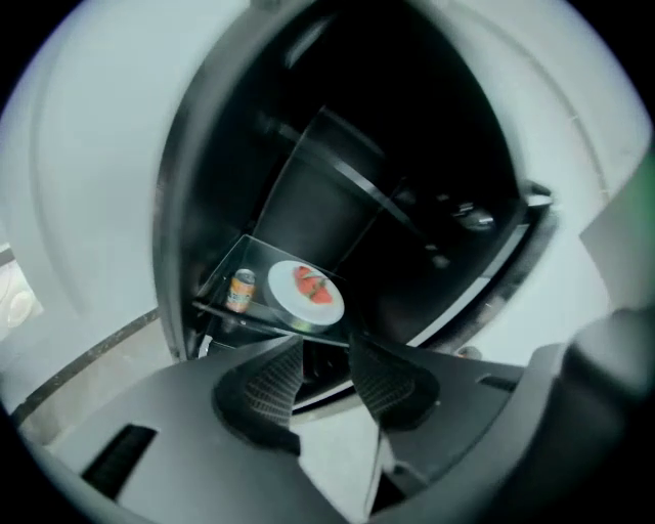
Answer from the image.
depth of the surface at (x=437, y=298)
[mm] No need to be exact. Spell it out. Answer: Two hundred ten millimetres.
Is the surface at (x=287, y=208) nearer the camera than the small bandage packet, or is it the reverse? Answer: Small bandage packet not found.
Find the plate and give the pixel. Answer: (x=306, y=295)
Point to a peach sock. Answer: Not in the image.
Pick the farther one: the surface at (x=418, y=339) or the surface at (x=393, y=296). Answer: The surface at (x=393, y=296).
